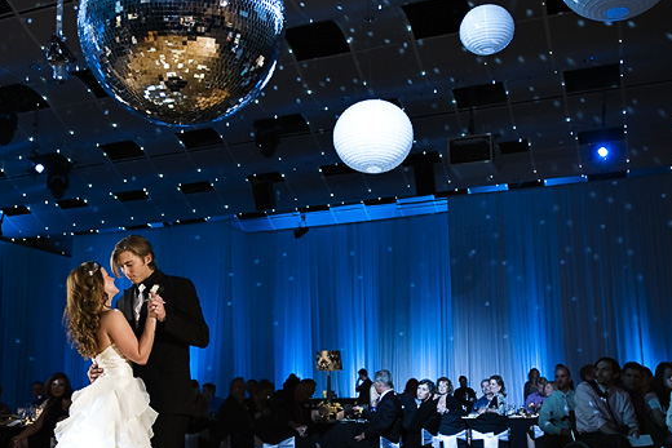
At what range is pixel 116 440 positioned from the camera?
10.7 feet

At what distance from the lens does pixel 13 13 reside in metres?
7.79

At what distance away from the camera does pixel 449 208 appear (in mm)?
13629

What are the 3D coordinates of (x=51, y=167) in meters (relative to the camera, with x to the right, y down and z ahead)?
(-4.19, -0.84, 11.66)

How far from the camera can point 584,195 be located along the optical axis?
13.0 metres

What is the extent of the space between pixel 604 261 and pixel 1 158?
9.35 meters

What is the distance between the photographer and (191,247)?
50.9ft

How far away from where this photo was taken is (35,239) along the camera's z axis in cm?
1644

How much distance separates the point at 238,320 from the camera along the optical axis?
15.3 meters

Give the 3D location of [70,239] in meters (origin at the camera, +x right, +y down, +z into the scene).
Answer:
(-5.62, 0.33, 16.72)

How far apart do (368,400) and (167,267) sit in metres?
5.65

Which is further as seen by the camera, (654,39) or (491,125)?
(491,125)

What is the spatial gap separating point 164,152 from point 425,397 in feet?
16.6

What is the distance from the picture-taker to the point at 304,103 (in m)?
9.72

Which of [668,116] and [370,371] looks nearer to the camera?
[668,116]

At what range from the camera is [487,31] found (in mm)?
6118

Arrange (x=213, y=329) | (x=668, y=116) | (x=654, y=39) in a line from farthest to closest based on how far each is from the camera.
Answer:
(x=213, y=329), (x=668, y=116), (x=654, y=39)

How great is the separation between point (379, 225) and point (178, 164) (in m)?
4.64

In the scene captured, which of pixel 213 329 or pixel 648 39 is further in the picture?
pixel 213 329

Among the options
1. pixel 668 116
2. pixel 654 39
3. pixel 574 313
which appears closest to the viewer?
pixel 654 39

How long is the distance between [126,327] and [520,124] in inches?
326

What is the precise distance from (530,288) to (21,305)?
992 centimetres

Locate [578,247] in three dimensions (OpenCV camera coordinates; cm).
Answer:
(386, 38, 1288)
